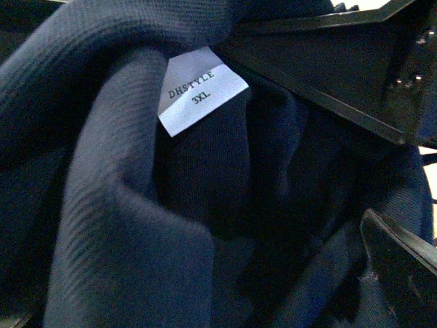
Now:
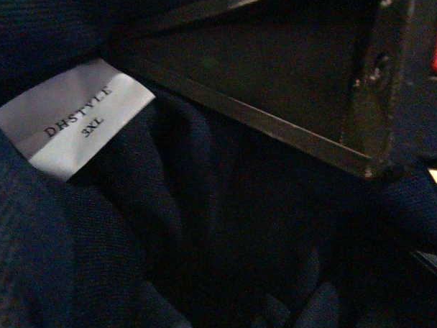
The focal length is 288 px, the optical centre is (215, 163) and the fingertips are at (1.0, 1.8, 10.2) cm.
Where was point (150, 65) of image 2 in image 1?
[249, 57]
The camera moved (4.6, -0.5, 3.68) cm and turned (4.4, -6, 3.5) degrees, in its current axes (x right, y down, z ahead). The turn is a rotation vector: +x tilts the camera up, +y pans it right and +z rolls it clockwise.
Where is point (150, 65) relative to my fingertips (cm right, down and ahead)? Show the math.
Match in image 1: (249, 57)
Lens distortion: small
With the camera's turn undone = (249, 57) rotated by (-4.4, 6, -3.5) degrees = (273, 77)
Disparity in x = 273 - 150 = 123 px
Pixels from centre = 273 - 215 = 58 px
Depth = (focal length * move right - pixels from centre * move ahead) / disparity = (288 * 4.6 - 58 * 3.68) / 123 = (1324.8 - 213.44) / 123 = 1111.36 / 123 = 9.0 cm
Right of the camera = (x - centre x) * depth / focal length = (150 - 215) * 9.0 / 288 = -2.0 cm
Down from the camera = (y - centre y) * depth / focal length = (65 - 163) * 9.0 / 288 = -3.1 cm
Offset = (right, down, depth) - fingertips = (-2.0, -3.1, 9.0) - (1.0, 1.8, 10.2) = (-3.0, -4.9, -1.2) cm
Would the fingertips close on that exact spot? no
